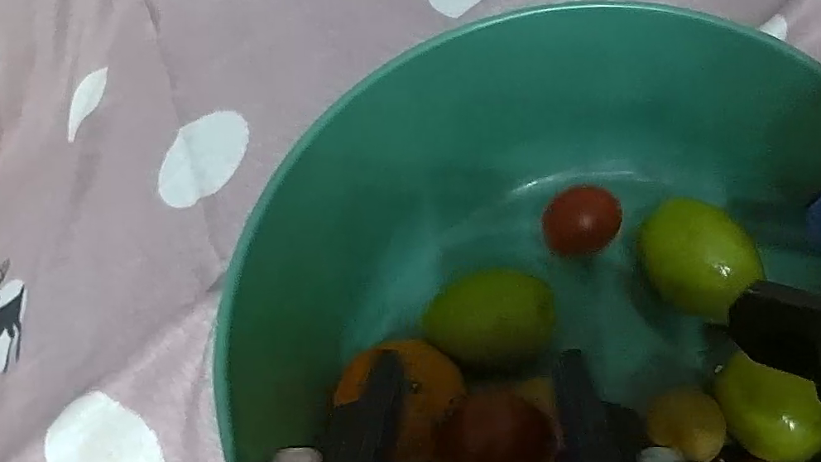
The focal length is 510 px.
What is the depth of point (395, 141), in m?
0.171
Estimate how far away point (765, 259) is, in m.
0.178
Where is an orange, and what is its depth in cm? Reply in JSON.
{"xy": [435, 377], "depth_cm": 14.9}
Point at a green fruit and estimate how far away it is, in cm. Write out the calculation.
Position in the image: (495, 317)
Edges: (423, 319), (554, 319)
Apparent span = 554 − 423 = 131 px
Real span ≈ 4.3 cm
Depth = focal length × real span / apparent span = 510 × 4.3 / 131 = 16.7 cm
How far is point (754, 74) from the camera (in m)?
0.150
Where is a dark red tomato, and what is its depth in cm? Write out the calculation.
Position in the image: (582, 216)
Edges: (542, 221), (621, 221)
Apparent span = 621 − 542 = 79 px
Real span ≈ 2.7 cm
Depth = focal length × real span / apparent span = 510 × 2.7 / 79 = 17.4 cm
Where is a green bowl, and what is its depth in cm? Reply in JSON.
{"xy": [426, 179], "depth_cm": 18.6}
